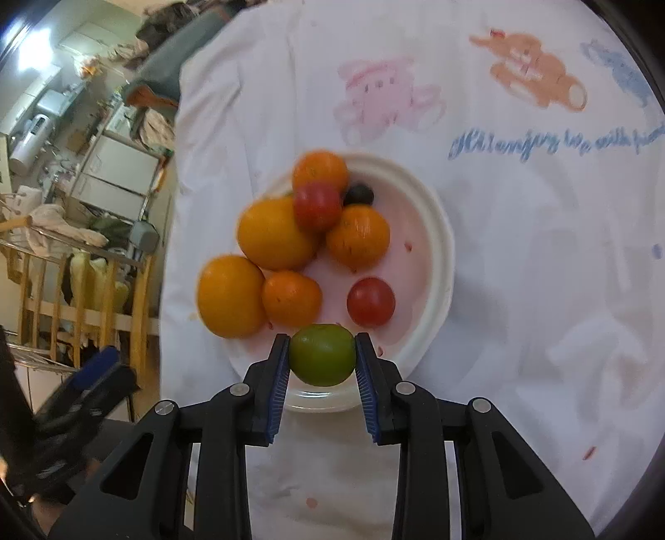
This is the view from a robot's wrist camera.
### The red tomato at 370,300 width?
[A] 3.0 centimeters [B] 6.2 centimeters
A

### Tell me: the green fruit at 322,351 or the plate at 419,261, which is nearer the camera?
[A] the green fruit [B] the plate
A

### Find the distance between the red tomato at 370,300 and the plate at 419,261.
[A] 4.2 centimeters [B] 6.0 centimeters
A

